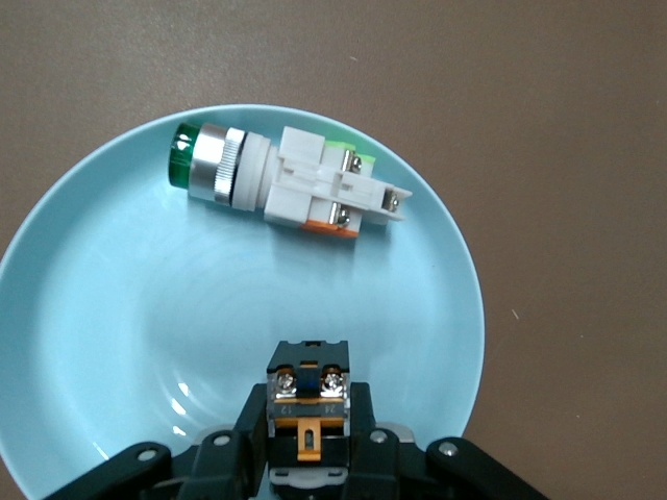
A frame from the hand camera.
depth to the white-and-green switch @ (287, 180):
0.13 m
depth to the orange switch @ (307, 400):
0.14 m
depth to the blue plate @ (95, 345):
0.15 m
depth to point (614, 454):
0.21 m
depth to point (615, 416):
0.21 m
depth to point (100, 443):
0.16 m
